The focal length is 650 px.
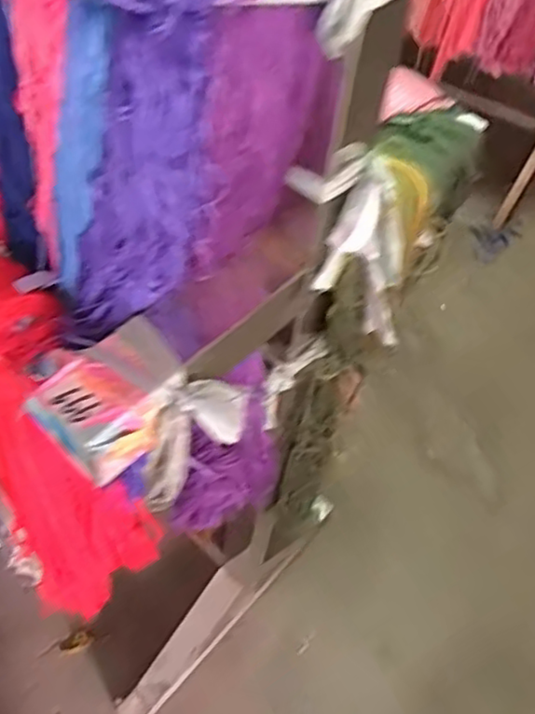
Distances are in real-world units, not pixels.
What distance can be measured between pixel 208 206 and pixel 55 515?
1.183 ft

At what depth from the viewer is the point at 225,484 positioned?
1.844ft

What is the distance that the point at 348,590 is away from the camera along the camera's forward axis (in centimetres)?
129.3

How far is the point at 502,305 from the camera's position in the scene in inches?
70.06

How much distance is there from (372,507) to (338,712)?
1.332 feet

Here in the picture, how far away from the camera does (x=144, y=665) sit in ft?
3.885

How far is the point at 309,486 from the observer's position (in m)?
0.805

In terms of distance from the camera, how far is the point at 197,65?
0.333 m

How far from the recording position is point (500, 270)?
1.830m

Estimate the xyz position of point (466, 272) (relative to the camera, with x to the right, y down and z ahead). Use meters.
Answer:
(0.547, -0.232, 1.802)

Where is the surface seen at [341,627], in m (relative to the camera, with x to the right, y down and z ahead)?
(0.143, 0.523, 1.263)

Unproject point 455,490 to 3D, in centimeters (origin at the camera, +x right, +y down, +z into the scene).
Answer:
(43.1, 30.7, 150.4)

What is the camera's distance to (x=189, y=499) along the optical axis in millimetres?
551

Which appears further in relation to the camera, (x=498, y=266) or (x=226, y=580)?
(x=498, y=266)

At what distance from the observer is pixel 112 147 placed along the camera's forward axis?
0.354 meters

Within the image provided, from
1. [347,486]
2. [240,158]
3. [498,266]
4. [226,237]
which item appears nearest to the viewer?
[240,158]

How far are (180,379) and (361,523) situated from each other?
3.512ft

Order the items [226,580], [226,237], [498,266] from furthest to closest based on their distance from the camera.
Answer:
[498,266] → [226,580] → [226,237]

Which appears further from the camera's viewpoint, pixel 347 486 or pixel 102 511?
pixel 347 486

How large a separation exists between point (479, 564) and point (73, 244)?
122.4cm

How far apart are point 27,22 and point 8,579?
114.2 centimetres

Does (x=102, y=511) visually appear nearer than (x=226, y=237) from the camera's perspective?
No

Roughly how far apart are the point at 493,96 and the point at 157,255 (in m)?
1.791
